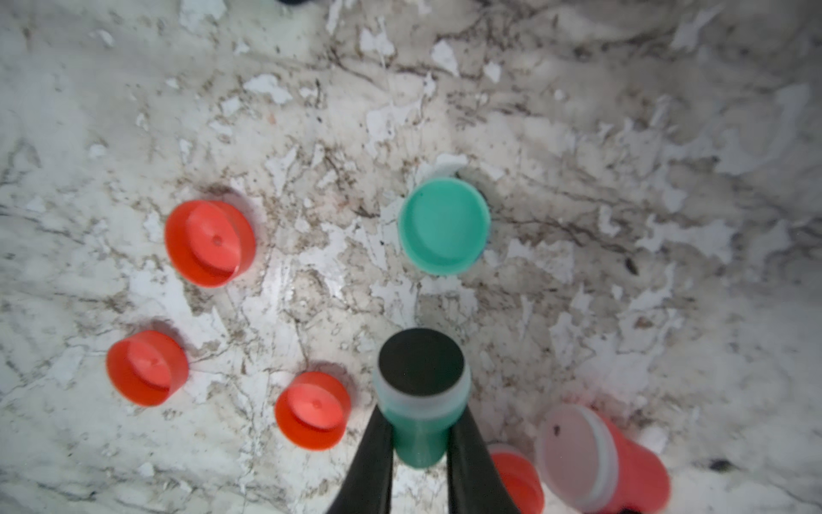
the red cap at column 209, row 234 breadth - 2.8 cm
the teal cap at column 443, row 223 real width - 2.7 cm
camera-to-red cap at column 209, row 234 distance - 9.8 cm
